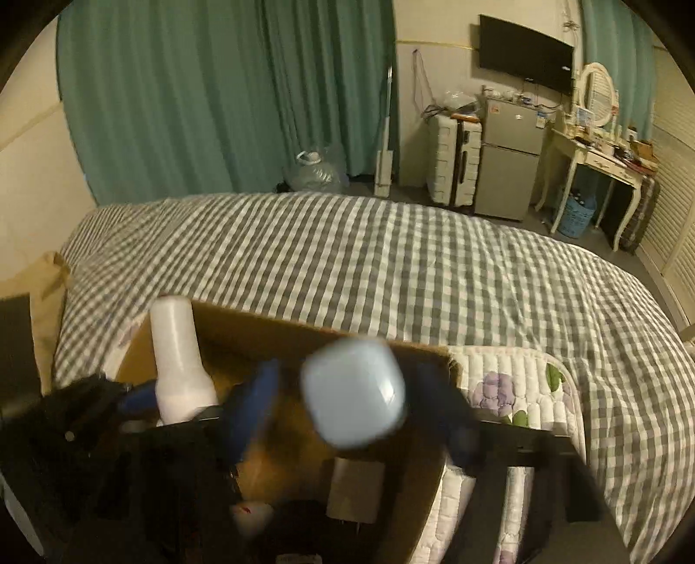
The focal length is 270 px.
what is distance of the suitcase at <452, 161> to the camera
1.35 m

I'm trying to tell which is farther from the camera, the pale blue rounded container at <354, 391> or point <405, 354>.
Point <405, 354>

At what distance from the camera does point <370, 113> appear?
1.57 m

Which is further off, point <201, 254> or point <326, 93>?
Point <326, 93>

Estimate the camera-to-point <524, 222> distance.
1.47 m

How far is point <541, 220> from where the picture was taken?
1.47 m

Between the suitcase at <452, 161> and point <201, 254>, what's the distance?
1.49 m

